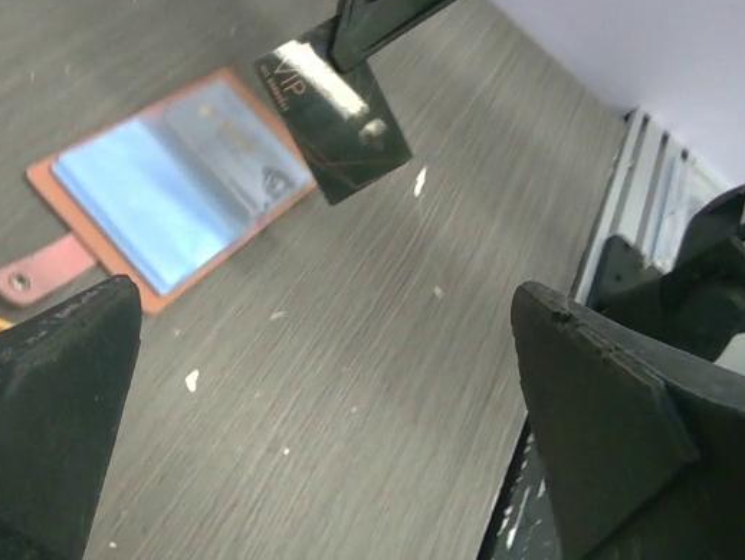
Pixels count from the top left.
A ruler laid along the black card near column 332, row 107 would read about 8 centimetres.
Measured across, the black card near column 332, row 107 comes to 5 centimetres.
